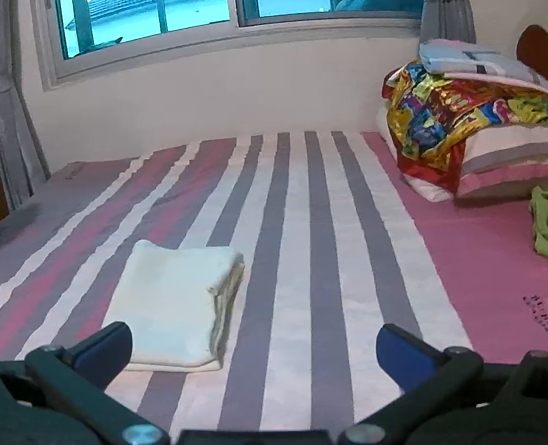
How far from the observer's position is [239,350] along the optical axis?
1.537 feet

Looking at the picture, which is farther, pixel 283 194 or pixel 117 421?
pixel 283 194

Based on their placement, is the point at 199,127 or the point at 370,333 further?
the point at 199,127

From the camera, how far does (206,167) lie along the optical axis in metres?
1.204

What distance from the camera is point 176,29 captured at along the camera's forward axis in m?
1.341

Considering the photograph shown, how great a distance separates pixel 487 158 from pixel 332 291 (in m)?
0.443

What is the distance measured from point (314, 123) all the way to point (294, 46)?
312mm

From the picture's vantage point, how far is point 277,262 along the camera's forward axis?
64.9 cm

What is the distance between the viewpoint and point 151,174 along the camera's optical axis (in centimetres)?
121.8

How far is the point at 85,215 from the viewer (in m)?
0.961

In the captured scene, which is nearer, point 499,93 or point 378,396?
point 378,396

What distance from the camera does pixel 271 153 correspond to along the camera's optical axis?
1.222 meters

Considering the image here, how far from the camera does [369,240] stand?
2.239 feet

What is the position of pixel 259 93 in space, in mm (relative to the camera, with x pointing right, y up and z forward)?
(-54, 496, 1392)

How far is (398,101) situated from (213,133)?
0.753 meters

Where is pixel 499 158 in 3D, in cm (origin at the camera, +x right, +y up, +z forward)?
(46.9, 13.5, 67.6)

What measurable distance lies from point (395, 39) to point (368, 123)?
1.172 feet
